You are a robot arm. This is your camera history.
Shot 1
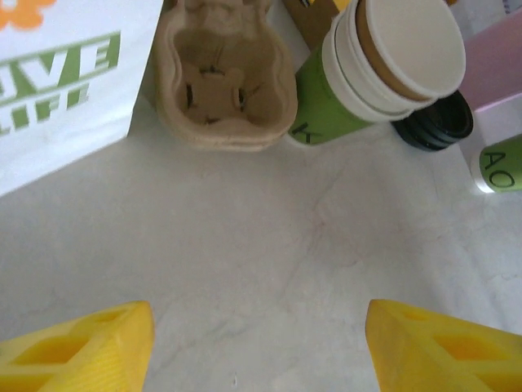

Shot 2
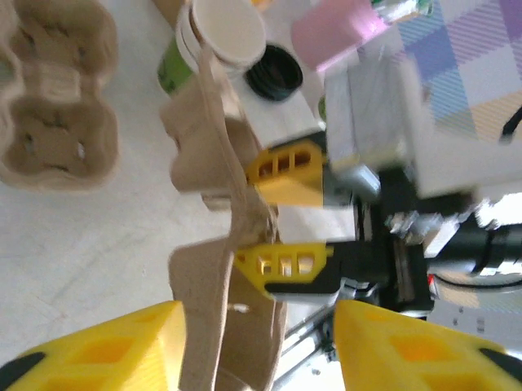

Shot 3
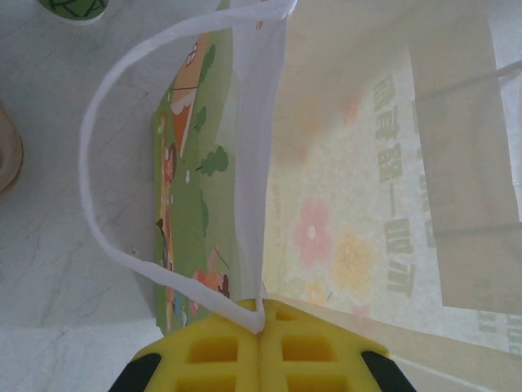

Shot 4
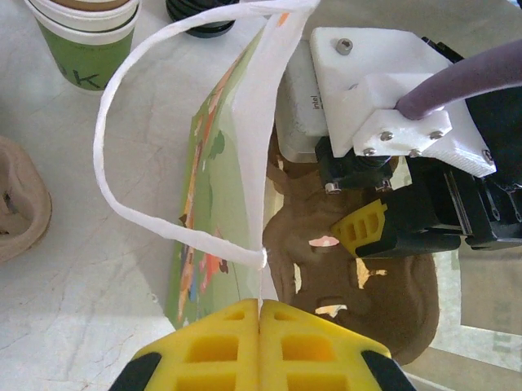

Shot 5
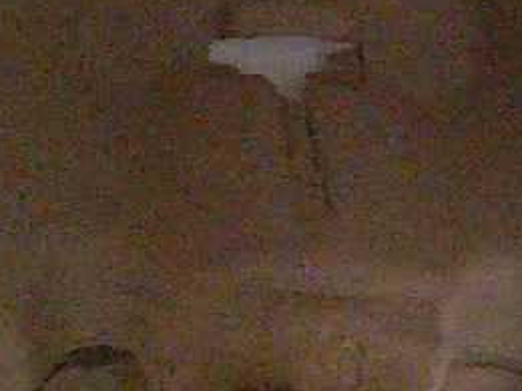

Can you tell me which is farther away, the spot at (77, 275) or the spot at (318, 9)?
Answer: spot at (318, 9)
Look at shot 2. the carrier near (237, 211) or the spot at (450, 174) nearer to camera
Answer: spot at (450, 174)
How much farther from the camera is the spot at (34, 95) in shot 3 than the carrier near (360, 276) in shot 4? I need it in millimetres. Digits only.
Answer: 68
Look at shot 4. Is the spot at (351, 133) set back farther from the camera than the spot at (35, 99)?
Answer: no
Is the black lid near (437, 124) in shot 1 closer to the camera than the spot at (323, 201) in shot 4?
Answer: no
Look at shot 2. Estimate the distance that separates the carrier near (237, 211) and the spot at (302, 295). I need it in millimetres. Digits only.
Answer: 52
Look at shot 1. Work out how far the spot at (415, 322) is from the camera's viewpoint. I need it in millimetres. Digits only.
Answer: 74
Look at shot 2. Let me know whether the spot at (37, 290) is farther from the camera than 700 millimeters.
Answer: no
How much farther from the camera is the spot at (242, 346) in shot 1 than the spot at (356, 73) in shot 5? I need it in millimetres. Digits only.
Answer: 147
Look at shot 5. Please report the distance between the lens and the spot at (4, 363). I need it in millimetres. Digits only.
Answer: 91
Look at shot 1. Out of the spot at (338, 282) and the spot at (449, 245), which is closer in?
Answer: spot at (338, 282)
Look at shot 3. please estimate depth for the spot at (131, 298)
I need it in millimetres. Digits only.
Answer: 304
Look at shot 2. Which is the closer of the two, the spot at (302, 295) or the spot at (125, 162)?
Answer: spot at (302, 295)
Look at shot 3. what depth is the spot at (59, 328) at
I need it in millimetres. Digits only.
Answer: 276
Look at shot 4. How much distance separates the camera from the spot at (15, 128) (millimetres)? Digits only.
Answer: 307
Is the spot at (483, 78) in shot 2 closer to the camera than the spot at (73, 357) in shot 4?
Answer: no
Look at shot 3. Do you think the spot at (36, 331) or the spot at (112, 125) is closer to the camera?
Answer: spot at (36, 331)
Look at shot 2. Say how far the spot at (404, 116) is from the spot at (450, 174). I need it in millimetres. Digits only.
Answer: 21
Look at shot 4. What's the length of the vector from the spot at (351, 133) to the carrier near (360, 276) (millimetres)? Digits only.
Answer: 146
